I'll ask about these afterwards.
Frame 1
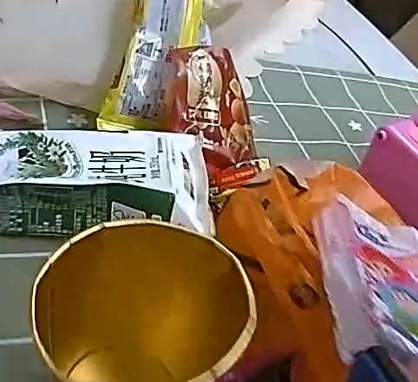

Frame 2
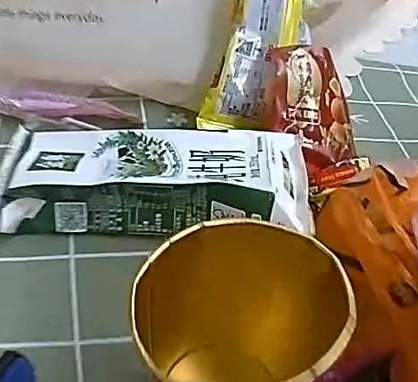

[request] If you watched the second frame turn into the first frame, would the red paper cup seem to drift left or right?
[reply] Left.
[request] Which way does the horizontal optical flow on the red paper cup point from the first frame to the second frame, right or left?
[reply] Right.
